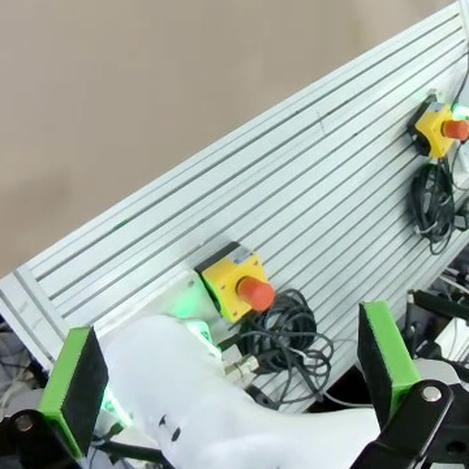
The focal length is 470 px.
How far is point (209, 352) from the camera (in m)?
0.570
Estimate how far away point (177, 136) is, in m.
0.441
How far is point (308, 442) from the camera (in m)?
0.387
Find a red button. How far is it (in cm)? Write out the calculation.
Pixel: (257, 292)
Opposite edges: (241, 279), (271, 304)
Size in the image = sqrt((271 - 241)**2 + (304 - 279)**2) = 39 px
Actual size ~ 5.1 cm
Depth = focal length * actual size / size in the image = 470 * 5.1 / 39 = 61.5 cm
